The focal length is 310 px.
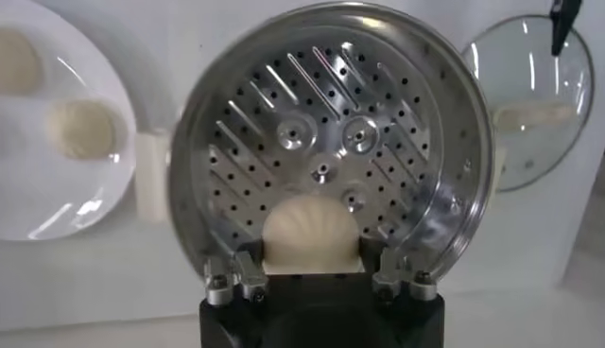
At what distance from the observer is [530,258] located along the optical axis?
25.56 inches

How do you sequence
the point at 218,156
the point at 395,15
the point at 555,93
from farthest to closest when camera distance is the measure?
the point at 555,93
the point at 218,156
the point at 395,15

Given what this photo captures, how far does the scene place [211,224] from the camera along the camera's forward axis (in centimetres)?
33.5

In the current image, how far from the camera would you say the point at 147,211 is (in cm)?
28.5

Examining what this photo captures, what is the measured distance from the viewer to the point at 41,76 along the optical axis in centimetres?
39.7

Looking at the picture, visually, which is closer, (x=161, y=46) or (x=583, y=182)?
(x=161, y=46)

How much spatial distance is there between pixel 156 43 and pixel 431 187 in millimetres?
400

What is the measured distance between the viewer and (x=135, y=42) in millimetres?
409

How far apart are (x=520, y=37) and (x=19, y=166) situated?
2.541 feet

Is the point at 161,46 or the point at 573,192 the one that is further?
the point at 573,192

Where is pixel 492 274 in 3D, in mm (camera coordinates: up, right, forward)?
(-198, 391, 645)

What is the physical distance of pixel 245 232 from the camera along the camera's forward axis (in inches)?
13.96

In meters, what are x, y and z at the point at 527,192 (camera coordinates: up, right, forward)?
(-0.024, 0.427, 0.590)

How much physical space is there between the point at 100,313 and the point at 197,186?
0.372 m

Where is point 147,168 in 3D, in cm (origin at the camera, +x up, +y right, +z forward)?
(0.9, -13.7, 27.1)

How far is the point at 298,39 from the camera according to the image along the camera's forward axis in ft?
0.979

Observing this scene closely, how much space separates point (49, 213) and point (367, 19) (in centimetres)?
49.6

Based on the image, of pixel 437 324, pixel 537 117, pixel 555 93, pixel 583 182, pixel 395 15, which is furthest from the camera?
pixel 583 182

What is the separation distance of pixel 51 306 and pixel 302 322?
0.569 metres

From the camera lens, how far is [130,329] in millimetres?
534

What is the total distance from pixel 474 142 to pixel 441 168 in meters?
0.058

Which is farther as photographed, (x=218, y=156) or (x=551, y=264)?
(x=551, y=264)

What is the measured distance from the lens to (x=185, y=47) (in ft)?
1.382
